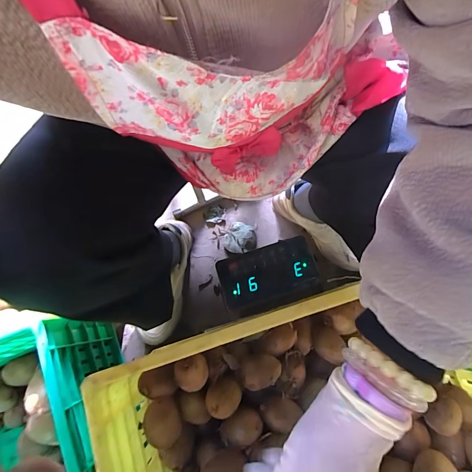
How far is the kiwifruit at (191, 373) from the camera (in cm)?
40.2
